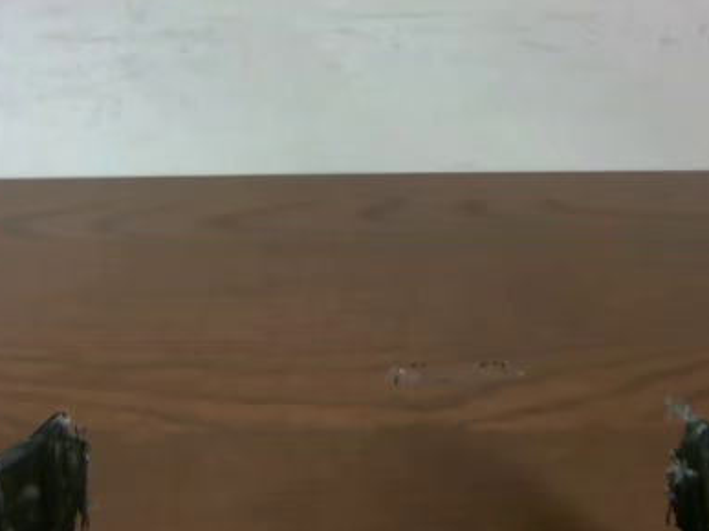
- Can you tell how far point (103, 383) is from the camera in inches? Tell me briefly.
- It's 14.1 inches away.
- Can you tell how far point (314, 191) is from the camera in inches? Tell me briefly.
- It's 23.1 inches away.
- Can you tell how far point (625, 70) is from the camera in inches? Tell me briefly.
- It's 22.1 inches away.
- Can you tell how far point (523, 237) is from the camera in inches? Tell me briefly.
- It's 19.6 inches away.
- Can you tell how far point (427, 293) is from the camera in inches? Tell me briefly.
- It's 17.0 inches away.
